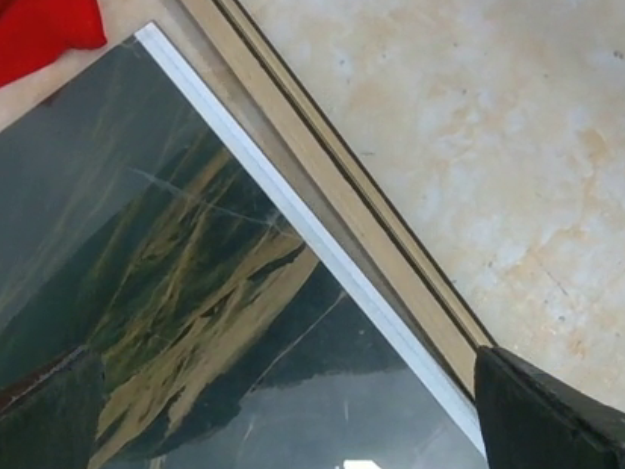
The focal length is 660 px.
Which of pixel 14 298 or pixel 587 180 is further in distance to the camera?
pixel 587 180

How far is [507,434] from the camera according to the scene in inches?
4.83

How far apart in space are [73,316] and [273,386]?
0.369 feet

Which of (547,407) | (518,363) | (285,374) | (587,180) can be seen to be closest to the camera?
(547,407)

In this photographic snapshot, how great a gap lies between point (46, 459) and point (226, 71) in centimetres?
30.0

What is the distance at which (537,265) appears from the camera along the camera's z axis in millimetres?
359

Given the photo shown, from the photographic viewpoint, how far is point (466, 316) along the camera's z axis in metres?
0.351

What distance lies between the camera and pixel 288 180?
0.363 metres

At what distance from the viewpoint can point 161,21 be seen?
1.257ft

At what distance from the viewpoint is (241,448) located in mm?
329

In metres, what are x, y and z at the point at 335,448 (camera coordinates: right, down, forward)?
(0.012, 0.110, 0.331)

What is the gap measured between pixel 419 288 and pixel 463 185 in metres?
0.063

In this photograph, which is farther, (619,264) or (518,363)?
(619,264)

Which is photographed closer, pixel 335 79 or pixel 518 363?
pixel 518 363

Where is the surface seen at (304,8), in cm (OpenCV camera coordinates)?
(-0.5, -13.1, 38.8)

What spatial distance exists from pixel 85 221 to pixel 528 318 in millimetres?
245

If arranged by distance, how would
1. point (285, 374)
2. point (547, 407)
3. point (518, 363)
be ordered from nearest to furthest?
point (547, 407) → point (518, 363) → point (285, 374)

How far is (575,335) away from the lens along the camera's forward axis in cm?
35.1

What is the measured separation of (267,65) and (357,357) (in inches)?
6.80

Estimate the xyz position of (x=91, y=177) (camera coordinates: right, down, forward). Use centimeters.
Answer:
(-12.2, -3.1, 35.7)

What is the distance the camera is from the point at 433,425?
1.100 ft

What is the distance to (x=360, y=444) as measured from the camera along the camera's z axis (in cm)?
33.2

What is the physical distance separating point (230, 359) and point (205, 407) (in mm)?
28
